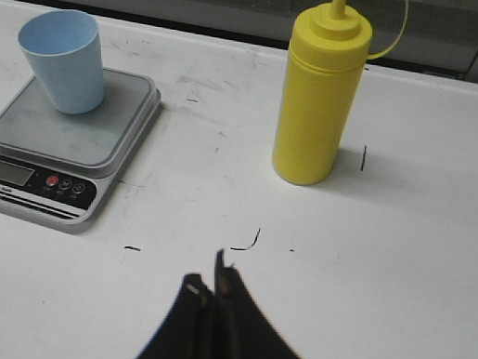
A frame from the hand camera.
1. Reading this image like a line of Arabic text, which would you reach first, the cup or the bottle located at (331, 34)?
The bottle.
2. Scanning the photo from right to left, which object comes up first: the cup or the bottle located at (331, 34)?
The bottle.
